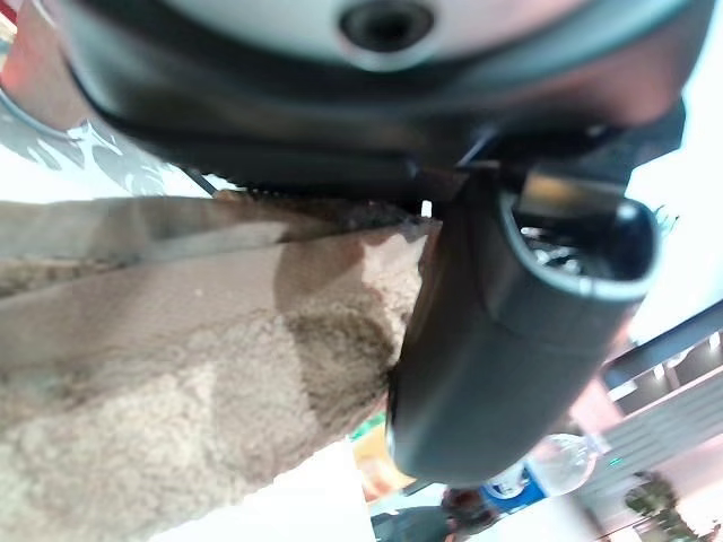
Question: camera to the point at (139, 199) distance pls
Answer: Roughly 0.067 m.

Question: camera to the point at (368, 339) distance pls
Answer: Roughly 0.082 m.

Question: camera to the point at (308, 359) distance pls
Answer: Roughly 0.077 m.

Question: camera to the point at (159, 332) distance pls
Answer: Roughly 0.067 m.

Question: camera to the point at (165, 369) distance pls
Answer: Roughly 0.067 m.

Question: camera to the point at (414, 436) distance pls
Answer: Roughly 0.071 m.

